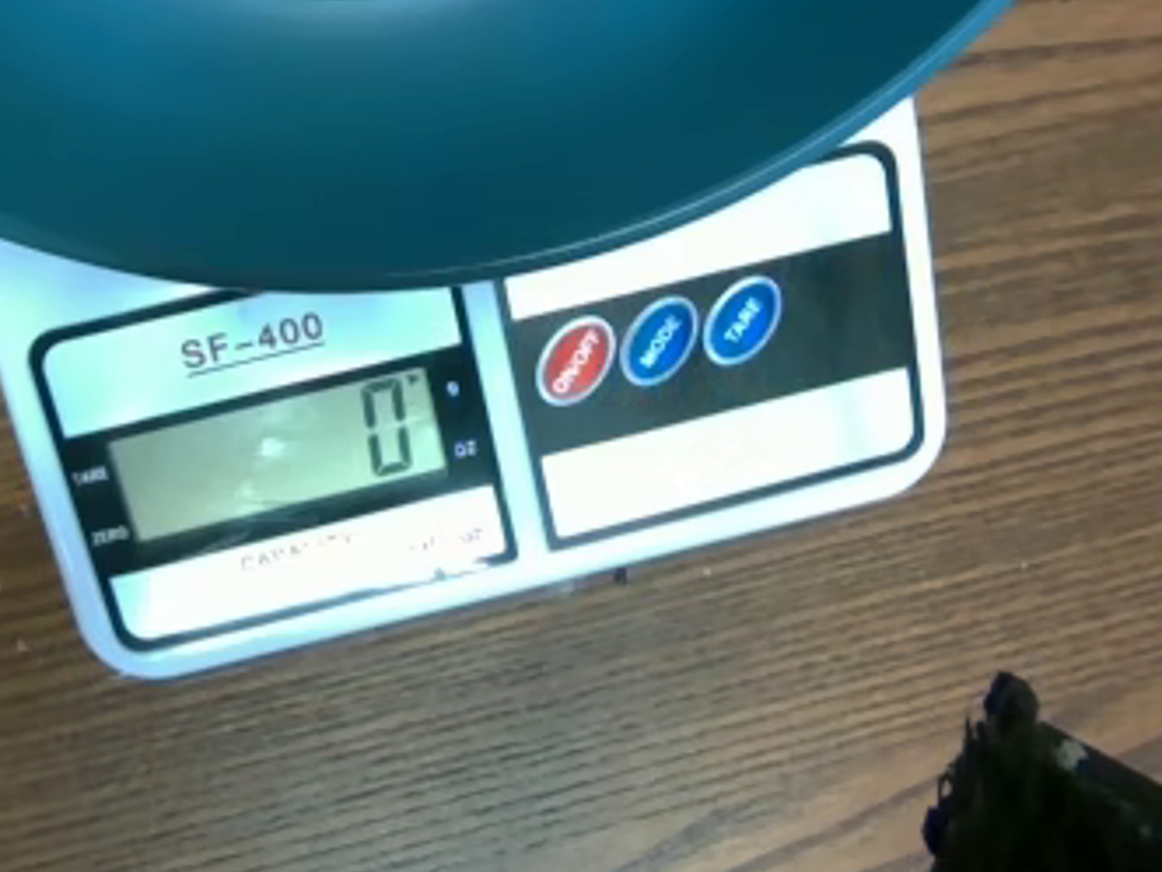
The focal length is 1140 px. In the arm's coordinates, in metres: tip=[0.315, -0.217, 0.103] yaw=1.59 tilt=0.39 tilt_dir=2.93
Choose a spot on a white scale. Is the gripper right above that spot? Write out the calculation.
White scale: pixel (334, 464)
Going straight down, the gripper lands at: (377, 527)
Offset right in the image: about -0.007 m
Offset up in the image: about 0.011 m
Image right, in the arm's axes = (cos(yaw), sin(yaw)) = (cos(1.59), sin(1.59)) = (-0.019, 1.000)
Image up, in the arm's axes = (-sin(yaw), cos(yaw)) = (-1.000, -0.019)
Move = offset right * image right + offset up * image up = -0.007 * (-0.019, 1.000) + 0.011 * (-1.000, -0.019) = (-0.011, -0.007) m
Goal = tip + move = (0.315, -0.217) + (-0.011, -0.007) = (0.304, -0.224) m
Length of the move = sqrt((-0.011)^2 + (-0.007)^2) = 0.013 m
Lined up (within 0.02 m)? 0.013 < 0.02, so yes
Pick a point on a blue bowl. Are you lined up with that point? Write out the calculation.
Blue bowl: pixel (316, 12)
Going straight down, the gripper lands at: (377, 527)
Offset right in the image: about -0.009 m
Offset up in the image: about 0.082 m
Image right, in the arm's axes = (cos(yaw), sin(yaw)) = (cos(1.59), sin(1.59)) = (-0.019, 1.000)
Image up, in the arm's axes = (-sin(yaw), cos(yaw)) = (-1.000, -0.019)
Move = offset right * image right + offset up * image up = -0.009 * (-0.019, 1.000) + 0.082 * (-1.000, -0.019) = (-0.082, -0.011) m
Goal = tip + move = (0.315, -0.217) + (-0.082, -0.011) = (0.233, -0.228) m
Length of the move = sqrt((-0.082)^2 + (-0.011)^2) = 0.083 m
Lined up (within 0.02 m)? 0.083 >= 0.02, so no
